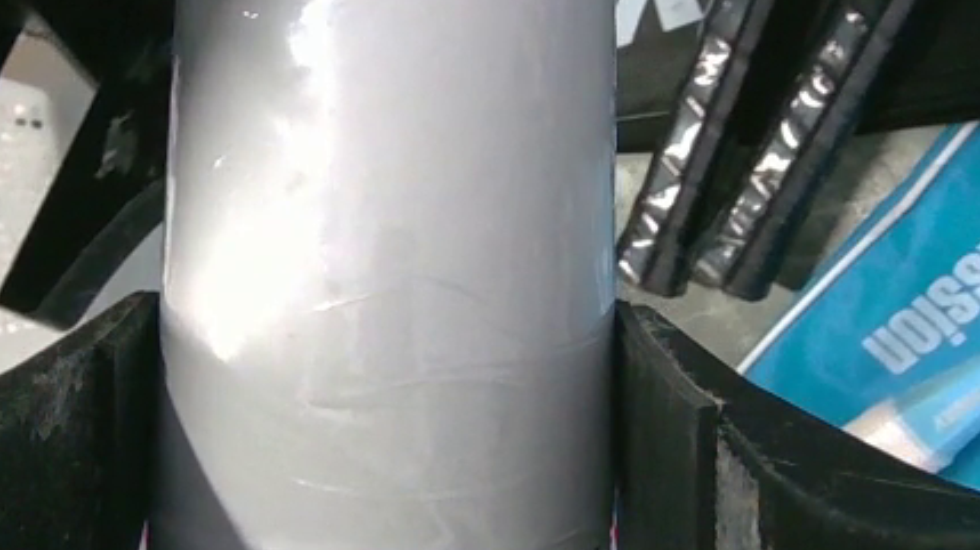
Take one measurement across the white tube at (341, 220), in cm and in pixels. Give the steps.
Actual size: about 5.6 cm
Edge pixels: (169, 220), (610, 222)
Size in pixels = sqrt((610 - 169)^2 + (222 - 220)^2) = 441 px
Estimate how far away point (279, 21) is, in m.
0.117
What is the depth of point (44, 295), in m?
0.189
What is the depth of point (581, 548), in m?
0.121
